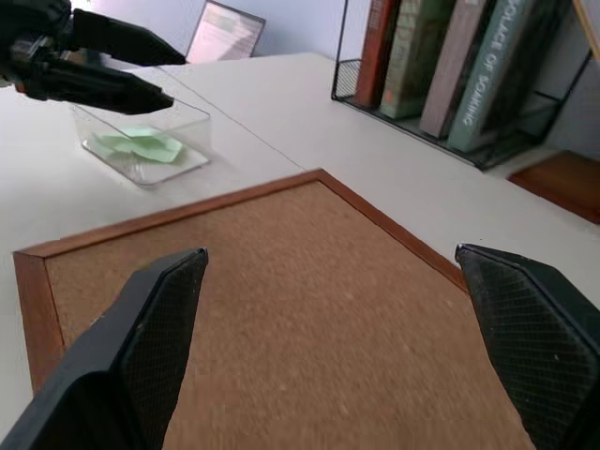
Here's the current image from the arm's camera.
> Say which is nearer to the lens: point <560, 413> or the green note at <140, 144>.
Point <560, 413>.
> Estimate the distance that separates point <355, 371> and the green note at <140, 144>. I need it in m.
0.327 meters.
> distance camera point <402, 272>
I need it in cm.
29.4 centimeters.
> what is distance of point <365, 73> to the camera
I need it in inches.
23.2 inches.
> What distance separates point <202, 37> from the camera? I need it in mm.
1121 millimeters.
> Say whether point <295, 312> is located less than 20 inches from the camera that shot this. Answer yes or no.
Yes.
